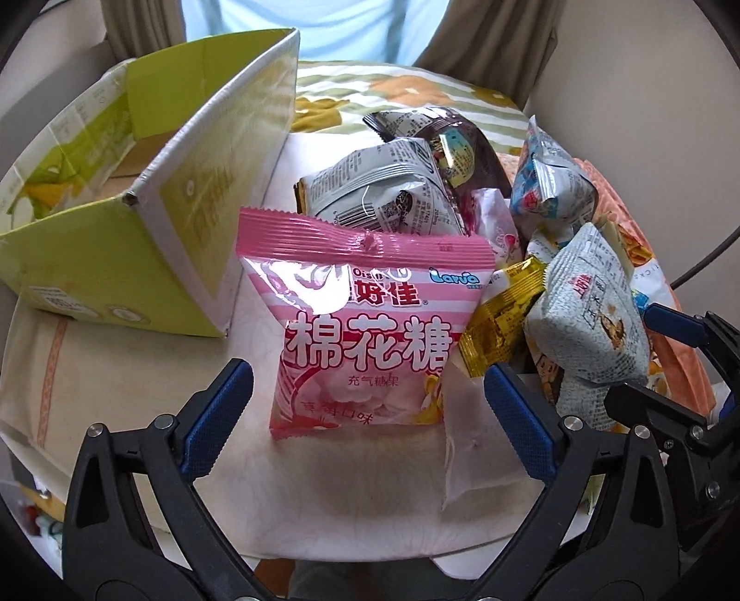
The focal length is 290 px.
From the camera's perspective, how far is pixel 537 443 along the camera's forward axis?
67mm

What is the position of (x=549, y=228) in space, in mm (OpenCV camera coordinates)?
(147, -47, 198)

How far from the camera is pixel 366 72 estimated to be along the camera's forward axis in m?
0.901

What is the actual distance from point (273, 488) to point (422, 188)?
19.2cm

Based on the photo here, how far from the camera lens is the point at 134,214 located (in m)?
0.071

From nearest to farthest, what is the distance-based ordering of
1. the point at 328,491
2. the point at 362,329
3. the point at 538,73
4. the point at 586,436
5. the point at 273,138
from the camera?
the point at 586,436 < the point at 362,329 < the point at 328,491 < the point at 273,138 < the point at 538,73

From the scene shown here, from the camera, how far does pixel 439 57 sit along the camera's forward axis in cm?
102.5

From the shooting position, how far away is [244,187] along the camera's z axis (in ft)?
0.581

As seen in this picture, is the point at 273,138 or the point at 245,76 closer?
the point at 245,76

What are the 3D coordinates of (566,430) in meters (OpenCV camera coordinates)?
(0.060, 0.044, 0.063)

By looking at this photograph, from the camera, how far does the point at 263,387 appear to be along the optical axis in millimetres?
159

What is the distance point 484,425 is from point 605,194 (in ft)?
1.059

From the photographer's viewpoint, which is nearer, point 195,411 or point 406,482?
point 195,411

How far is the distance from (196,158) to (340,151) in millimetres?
227

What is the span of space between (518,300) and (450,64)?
4.705 feet

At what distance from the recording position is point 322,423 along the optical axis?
0.399 ft

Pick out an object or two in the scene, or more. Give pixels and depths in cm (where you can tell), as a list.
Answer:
- open yellow-green cardboard box [185,217]: 10.1 cm
- shiny pink marshmallow bag [370,323]: 10.8 cm
- pale cloth [116,370]

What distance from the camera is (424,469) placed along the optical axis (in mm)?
140
